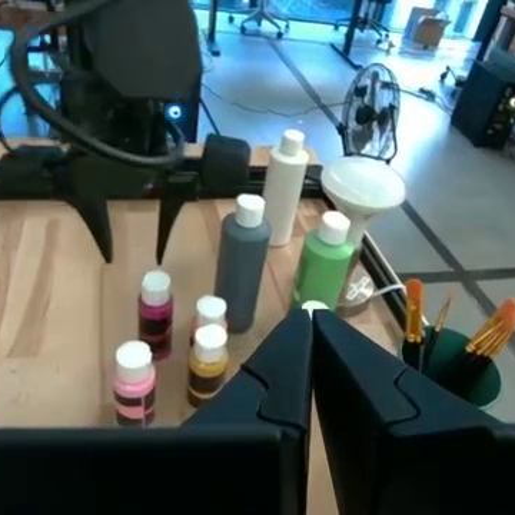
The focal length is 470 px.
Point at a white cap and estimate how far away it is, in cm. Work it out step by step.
Location: (133, 352)
Edge pixels: (133, 341), (133, 382)
Size in the image = 382 - 341 = 41 px
Real size ≈ 3.2 cm
Depth = focal length × real size / size in the image = 470 × 3.2 / 41 = 36.7 cm
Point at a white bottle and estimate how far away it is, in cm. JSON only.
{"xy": [286, 169], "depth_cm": 58.5}
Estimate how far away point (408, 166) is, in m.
2.887
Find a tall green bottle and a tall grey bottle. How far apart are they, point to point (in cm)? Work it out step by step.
Tall green bottle: pixel (322, 273), depth ≈ 45.5 cm
Tall grey bottle: pixel (245, 228), depth ≈ 44.8 cm
Gap in the image plane ≈ 8.7 cm
Depth gap = 45.5 - 44.8 = 0.7 cm
Total distance = √(gap in the image plane² + depth gap²) = √(8.7² + 0.7²) = 8.7 cm
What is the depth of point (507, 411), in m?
1.541
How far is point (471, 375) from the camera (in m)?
0.396
